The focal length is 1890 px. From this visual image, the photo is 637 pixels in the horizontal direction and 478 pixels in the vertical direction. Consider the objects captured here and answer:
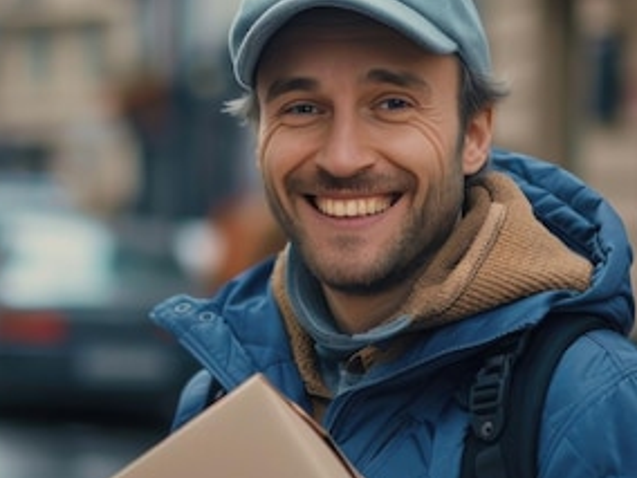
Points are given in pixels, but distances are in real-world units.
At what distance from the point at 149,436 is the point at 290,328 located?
10.7m

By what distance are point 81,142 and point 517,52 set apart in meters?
37.3

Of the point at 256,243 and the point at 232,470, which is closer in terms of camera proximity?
the point at 232,470

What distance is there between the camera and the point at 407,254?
206 centimetres

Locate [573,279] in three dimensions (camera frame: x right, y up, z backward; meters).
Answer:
(0.27, -0.04, -2.00)

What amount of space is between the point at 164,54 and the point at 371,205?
46.8 meters

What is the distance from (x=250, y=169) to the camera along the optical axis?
107 ft

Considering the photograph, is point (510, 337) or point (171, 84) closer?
point (510, 337)

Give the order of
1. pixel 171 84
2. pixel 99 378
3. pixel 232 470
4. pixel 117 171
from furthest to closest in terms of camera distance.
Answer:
pixel 117 171 → pixel 171 84 → pixel 99 378 → pixel 232 470

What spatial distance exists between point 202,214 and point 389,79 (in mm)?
39624

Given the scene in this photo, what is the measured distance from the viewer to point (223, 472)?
1825 mm

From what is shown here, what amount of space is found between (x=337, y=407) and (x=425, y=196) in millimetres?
251

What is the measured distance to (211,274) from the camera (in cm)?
1493

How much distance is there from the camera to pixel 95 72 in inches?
2727

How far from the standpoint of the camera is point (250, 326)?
2.29 metres

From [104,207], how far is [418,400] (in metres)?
52.6

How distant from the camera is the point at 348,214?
81.9 inches

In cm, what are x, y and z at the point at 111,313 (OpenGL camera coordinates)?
(-146, -52, -1324)

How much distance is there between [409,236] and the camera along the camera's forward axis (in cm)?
206

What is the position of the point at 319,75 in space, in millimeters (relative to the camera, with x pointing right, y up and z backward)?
(1, 175, -2019)

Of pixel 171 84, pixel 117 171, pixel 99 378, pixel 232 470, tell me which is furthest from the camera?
pixel 117 171

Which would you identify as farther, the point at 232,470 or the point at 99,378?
the point at 99,378

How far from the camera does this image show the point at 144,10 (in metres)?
52.4
